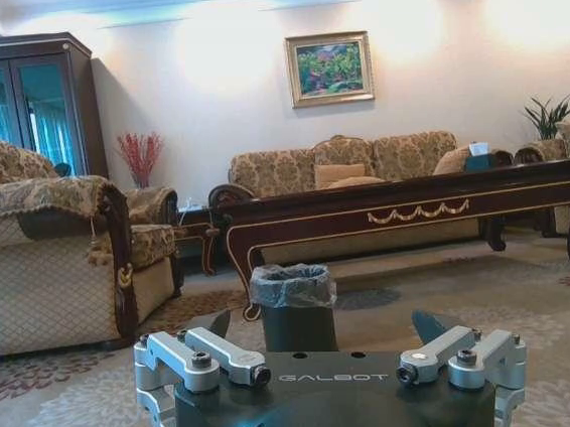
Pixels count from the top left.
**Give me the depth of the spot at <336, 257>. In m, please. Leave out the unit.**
2.93

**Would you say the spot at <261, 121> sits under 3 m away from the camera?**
No.

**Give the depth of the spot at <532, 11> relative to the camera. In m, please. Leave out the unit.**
3.89

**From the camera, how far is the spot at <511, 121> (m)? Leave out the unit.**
3.89

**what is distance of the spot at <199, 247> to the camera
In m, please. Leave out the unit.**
3.53

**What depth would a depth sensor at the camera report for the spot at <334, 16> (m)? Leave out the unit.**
3.85

